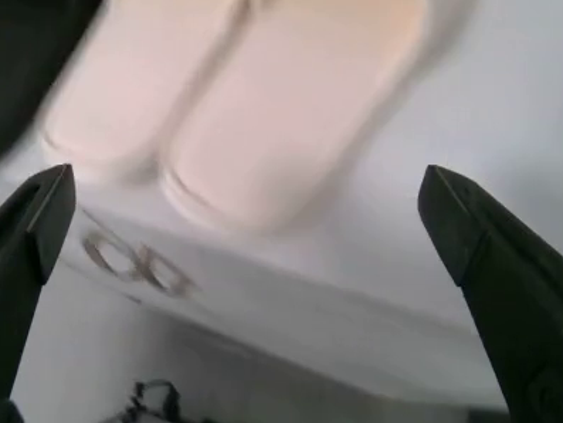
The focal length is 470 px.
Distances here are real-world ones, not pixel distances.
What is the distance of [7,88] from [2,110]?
17 mm

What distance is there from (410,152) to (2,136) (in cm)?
26.0

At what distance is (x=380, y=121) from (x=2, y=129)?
0.803 ft

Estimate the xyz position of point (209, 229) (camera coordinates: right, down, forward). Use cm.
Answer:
(-4.1, 1.0, 25.8)

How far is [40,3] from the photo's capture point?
0.328 m

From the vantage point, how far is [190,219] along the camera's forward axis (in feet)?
0.855

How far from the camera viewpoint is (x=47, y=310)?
3.235 feet

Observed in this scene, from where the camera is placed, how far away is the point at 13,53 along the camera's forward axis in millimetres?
311

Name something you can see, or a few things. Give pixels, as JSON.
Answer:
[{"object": "cream slippers", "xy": [250, 77]}]

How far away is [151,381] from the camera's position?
3.009 ft

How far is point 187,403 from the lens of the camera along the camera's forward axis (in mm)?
900

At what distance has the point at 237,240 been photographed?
0.257 meters

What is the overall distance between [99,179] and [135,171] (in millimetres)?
22

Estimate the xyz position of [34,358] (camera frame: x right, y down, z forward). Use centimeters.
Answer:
(-53.7, 32.1, 95.7)

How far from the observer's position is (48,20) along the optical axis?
0.322 meters
